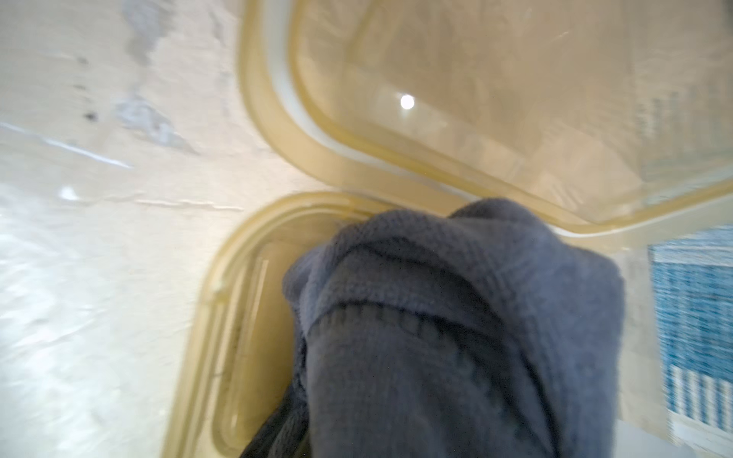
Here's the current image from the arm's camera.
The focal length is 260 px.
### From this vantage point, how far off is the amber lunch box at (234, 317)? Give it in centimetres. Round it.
11 cm

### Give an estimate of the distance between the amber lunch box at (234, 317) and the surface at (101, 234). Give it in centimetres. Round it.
5 cm

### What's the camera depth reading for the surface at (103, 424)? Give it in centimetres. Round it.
9 cm

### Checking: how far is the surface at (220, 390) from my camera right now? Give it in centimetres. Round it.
11 cm

